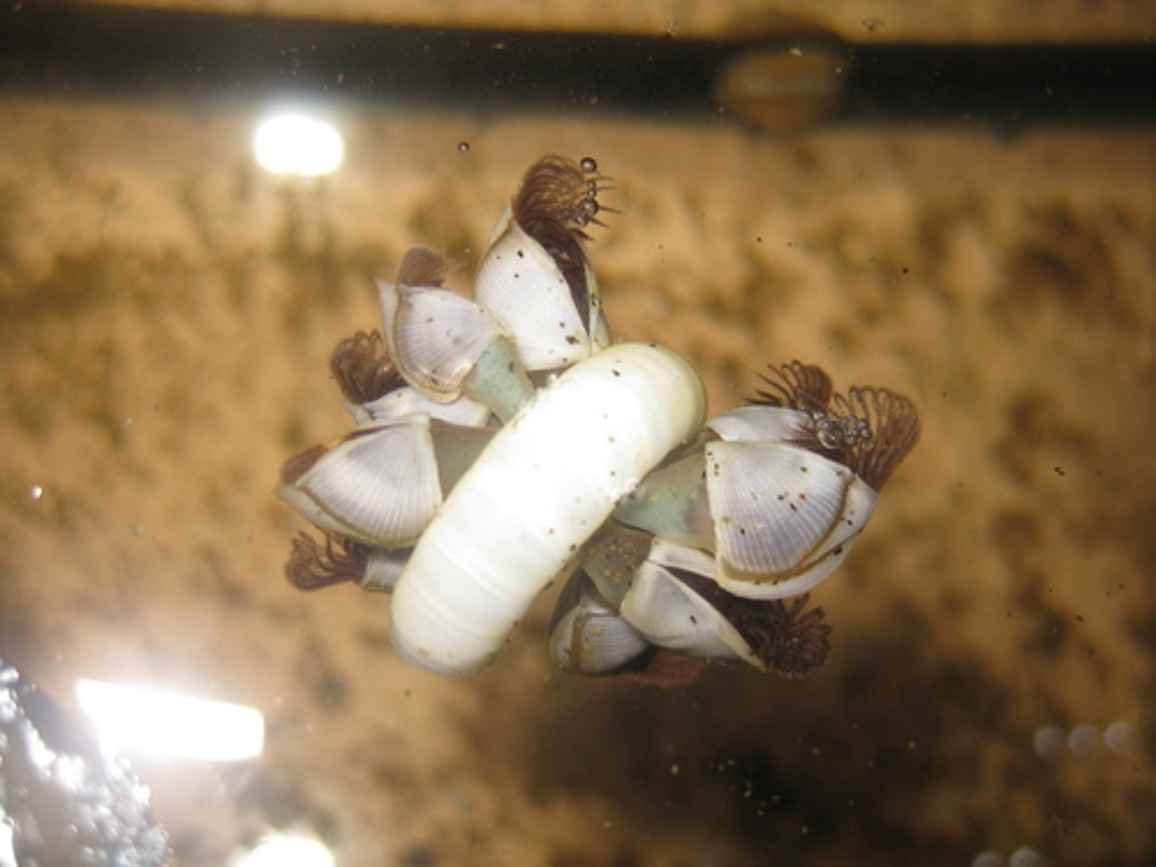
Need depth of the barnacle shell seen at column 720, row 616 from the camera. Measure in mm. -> ~74 mm
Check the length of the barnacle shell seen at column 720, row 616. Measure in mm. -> ~12 mm
